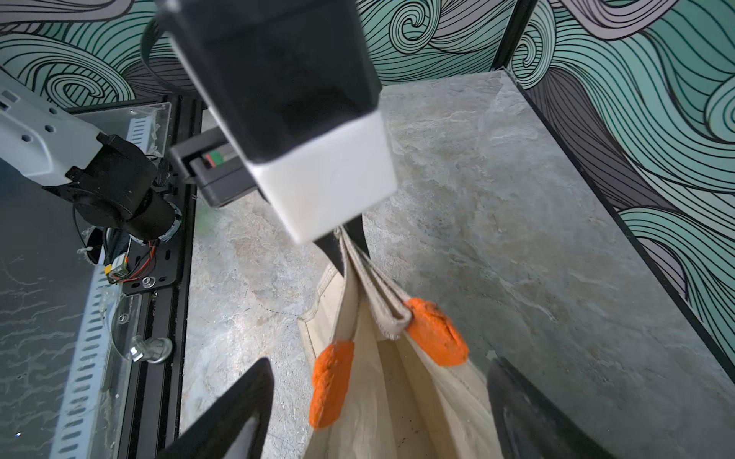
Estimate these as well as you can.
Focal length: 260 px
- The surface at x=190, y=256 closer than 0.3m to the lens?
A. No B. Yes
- A
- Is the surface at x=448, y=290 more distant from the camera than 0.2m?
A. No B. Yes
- B
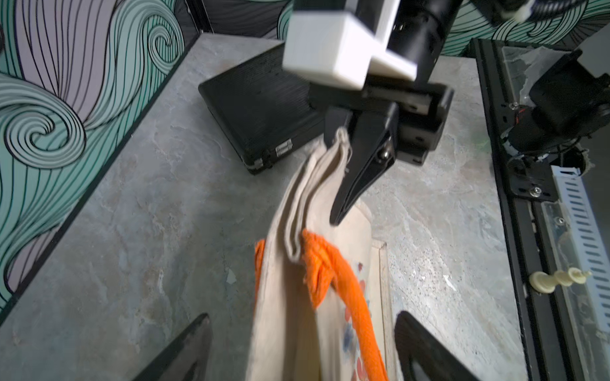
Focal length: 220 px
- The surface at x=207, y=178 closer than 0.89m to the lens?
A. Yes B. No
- A
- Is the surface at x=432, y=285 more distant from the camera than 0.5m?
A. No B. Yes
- A
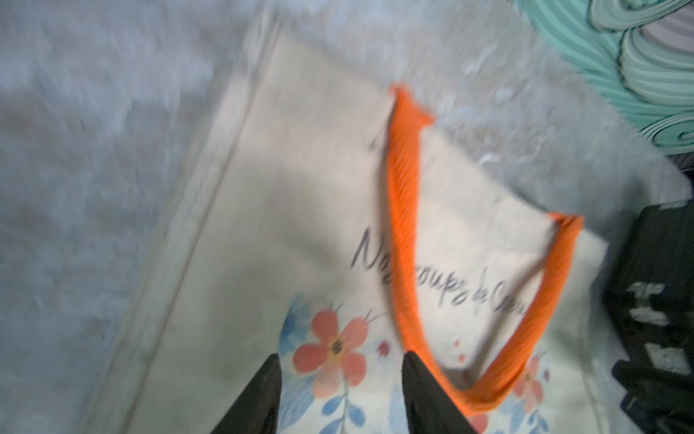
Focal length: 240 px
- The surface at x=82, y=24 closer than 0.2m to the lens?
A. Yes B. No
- A
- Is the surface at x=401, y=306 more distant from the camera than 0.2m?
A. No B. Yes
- A
